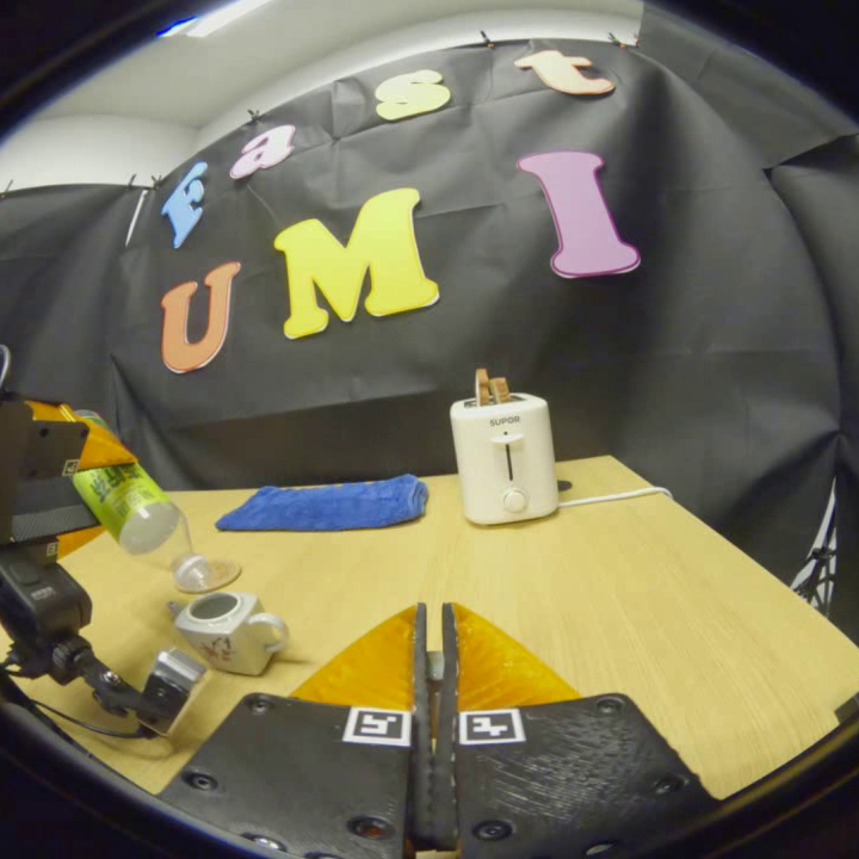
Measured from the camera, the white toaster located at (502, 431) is 0.449 meters away.
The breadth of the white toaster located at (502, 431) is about 0.119 meters.
